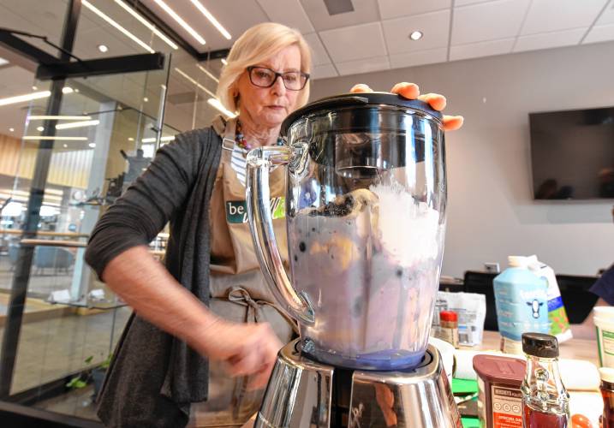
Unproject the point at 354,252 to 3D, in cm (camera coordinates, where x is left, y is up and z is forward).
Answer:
(-5, -4, 32)

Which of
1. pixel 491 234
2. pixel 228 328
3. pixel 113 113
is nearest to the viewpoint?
pixel 228 328

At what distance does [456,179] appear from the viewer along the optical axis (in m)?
2.76

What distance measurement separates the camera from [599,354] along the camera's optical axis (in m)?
0.56

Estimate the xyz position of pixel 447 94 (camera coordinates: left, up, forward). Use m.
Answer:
(-1.26, 1.07, 2.88)

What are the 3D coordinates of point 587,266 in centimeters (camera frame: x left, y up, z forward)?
(-207, -39, 237)

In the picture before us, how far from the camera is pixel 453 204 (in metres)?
2.73

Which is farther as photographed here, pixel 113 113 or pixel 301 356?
pixel 113 113

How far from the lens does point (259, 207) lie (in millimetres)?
332

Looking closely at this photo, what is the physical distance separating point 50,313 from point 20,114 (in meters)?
1.34

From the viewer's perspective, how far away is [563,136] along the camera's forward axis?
2.48 metres

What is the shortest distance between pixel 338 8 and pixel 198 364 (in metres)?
2.40

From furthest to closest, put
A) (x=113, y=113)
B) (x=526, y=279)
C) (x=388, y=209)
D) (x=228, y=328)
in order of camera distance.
(x=113, y=113) > (x=526, y=279) > (x=228, y=328) > (x=388, y=209)

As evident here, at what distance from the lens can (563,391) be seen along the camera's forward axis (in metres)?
0.32

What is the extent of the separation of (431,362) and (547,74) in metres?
3.23

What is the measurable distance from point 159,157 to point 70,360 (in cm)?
211

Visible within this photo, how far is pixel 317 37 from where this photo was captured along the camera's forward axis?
101 inches

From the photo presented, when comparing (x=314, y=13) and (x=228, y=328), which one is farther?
(x=314, y=13)

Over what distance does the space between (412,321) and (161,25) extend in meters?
2.99

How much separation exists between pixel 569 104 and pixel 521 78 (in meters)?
0.41

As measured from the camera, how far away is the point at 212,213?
68 cm

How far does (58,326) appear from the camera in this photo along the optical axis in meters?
2.04

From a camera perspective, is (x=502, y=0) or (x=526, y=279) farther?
(x=502, y=0)
